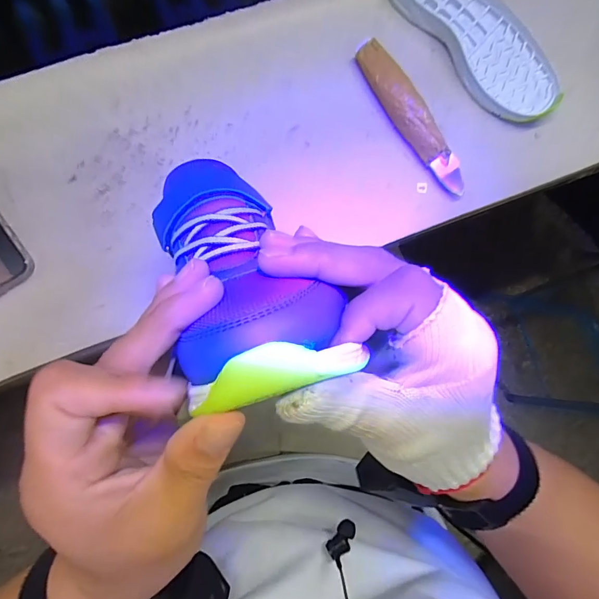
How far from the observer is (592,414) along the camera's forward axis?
3.810 feet

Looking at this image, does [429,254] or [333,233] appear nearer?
[333,233]

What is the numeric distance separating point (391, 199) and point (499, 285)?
0.95m

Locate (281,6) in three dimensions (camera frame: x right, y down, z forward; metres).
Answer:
(-0.017, -0.281, 0.370)

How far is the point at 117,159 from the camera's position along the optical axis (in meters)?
0.35

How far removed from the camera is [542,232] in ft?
3.48

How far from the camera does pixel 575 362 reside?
1.18m

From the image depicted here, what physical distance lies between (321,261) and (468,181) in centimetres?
28.4

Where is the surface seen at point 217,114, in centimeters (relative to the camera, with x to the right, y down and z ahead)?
(-7.7, -17.4, 36.4)

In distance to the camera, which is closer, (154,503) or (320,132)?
(154,503)

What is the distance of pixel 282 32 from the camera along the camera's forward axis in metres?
0.37

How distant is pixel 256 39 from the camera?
0.37m

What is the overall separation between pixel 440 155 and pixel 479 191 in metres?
0.06

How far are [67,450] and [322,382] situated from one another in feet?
0.32

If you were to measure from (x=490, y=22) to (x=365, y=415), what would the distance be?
1.383 ft

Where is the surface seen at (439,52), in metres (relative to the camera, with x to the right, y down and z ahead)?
(0.141, -0.247, 0.383)

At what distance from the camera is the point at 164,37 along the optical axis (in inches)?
14.17

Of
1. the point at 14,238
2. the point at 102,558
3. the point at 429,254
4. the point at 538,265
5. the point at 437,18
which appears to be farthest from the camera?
the point at 429,254

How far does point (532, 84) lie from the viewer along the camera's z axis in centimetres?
38.0

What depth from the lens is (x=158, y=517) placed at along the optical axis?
0.16 m

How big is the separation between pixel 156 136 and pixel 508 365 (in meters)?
1.17

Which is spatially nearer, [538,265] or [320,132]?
[320,132]

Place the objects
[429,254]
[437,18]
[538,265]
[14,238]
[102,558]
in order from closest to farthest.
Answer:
[102,558] → [14,238] → [437,18] → [538,265] → [429,254]
